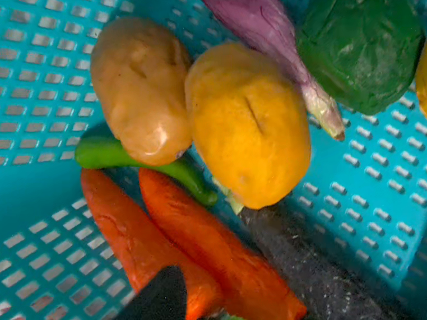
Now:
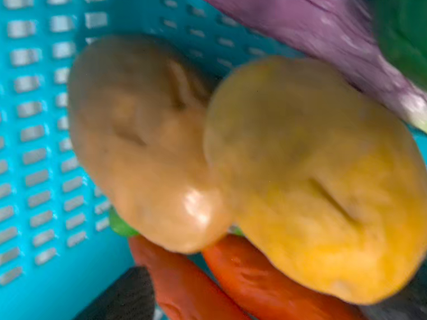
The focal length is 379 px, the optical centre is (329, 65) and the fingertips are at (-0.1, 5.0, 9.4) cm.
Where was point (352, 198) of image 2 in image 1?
[264, 117]
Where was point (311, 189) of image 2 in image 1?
[244, 102]
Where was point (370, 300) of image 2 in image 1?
[257, 204]
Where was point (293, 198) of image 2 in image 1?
[234, 103]
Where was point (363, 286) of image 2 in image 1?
[256, 180]
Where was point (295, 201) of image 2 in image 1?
[234, 106]
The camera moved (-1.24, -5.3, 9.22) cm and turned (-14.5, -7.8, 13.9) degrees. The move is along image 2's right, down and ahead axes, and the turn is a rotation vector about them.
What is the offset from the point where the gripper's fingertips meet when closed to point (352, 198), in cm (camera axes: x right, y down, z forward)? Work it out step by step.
In image 1: (264, 117)
Lens distortion: small
Corrected for the turn = (264, 117) rotated by (14.5, 7.8, -13.9) degrees = (319, 29)
Disparity in y = 29 - 198 = -169 px
Pixels from centre = 29 - 65 = -36 px
Depth = (focal length × move down - pixels from centre × move ahead) / disparity = (379 × (-5.3) - (-36) × 9.22) / (-169) = (-2008.7 - (-331.92)) / (-169) = -1676.78 / (-169) = 9.9 cm
Right of the camera ≈ 0.6 cm
Down from the camera ≈ 3.3 cm
From the fingertips = (right, down, depth) - fingertips = (0.6, 3.3, 9.9) - (-0.1, 5.0, 9.4) = (0.7, -1.7, 0.5) cm
Between the fingers? maybe
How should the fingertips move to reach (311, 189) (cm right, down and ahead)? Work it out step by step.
In image 1: (244, 102)
Lens distortion: small
Corrected for the turn = (244, 102) rotated by (14.5, 7.8, -13.9) degrees = (296, 19)
Disparity in y = 19 - 189 = -170 px
Pixels from centre = 19 - 65 = -46 px
Depth = (focal length × move down - pixels from centre × move ahead) / disparity = (379 × (-5.3) - (-46) × 9.22) / (-170) = (-2008.7 - (-424.12)) / (-170) = -1584.58 / (-170) = 9.3 cm
Right of the camera ≈ -0.5 cm
Down from the camera ≈ 2.9 cm
From the fingertips = (right, down, depth) - fingertips = (-0.5, 2.9, 9.3) - (-0.1, 5.0, 9.4) = (-0.4, -2.1, -0.1) cm
Between the fingers? no
